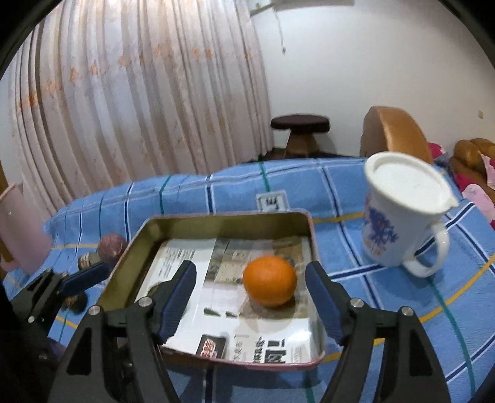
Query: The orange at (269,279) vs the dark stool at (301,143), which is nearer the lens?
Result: The orange.
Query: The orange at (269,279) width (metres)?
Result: 0.044 m.
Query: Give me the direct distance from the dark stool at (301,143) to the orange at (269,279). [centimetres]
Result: 185.9 cm.
